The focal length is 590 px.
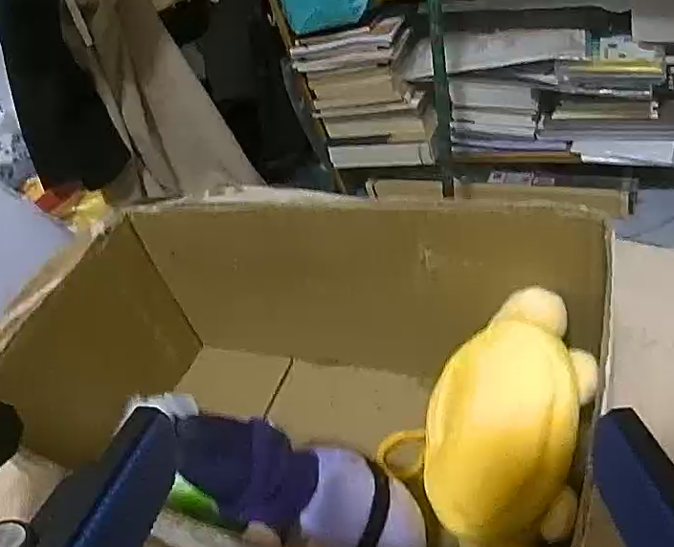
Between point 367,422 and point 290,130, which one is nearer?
point 367,422

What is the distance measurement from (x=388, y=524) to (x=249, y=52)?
43.65 inches

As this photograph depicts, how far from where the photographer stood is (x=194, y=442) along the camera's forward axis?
0.189 meters

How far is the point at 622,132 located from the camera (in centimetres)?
88.6

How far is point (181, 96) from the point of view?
1039 mm

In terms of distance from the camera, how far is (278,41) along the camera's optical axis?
3.583 feet

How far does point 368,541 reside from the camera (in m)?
0.195

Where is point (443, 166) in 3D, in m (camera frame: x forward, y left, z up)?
(0.975, -0.179, 0.180)

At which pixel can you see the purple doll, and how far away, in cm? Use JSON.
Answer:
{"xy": [311, 487], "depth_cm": 19.4}

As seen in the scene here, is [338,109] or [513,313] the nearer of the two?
[513,313]

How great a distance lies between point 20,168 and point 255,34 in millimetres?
545

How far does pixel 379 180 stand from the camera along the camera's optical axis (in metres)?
1.133

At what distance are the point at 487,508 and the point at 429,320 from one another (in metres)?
0.103

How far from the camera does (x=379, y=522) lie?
0.655 ft

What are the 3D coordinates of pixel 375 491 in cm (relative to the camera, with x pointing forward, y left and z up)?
(20.5, -1.3, -7.9)

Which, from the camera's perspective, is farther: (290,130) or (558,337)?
(290,130)

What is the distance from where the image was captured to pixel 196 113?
105.9 centimetres

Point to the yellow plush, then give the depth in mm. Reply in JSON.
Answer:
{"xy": [507, 434], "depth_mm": 191}

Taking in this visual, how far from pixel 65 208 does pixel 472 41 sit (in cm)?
84.5
